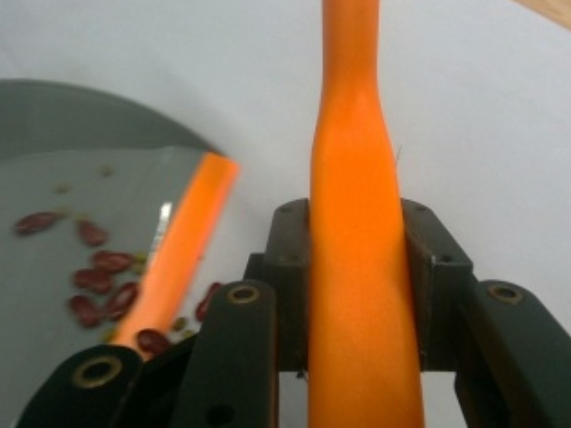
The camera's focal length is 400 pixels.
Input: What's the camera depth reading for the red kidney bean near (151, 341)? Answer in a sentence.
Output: Relative to the camera, the red kidney bean near (151, 341) sits at a depth of 0.149m.
